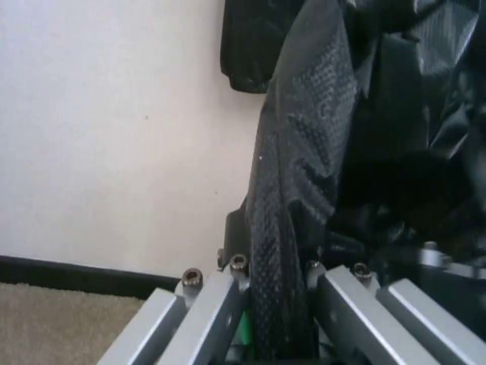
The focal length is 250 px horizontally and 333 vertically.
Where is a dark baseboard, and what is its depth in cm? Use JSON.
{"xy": [54, 275], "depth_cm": 52.5}
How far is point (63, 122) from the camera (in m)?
0.391
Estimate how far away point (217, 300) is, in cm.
8.3
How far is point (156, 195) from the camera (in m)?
0.471
